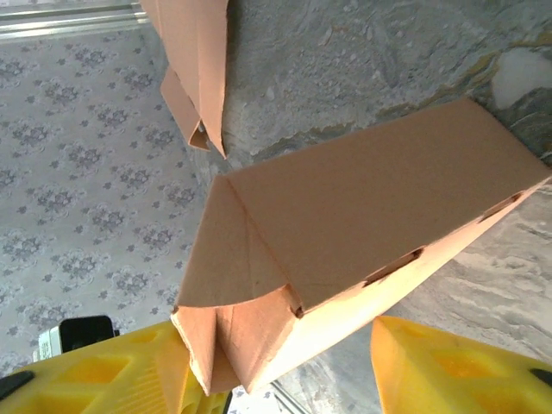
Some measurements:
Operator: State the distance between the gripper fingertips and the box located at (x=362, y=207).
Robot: 4.2 cm
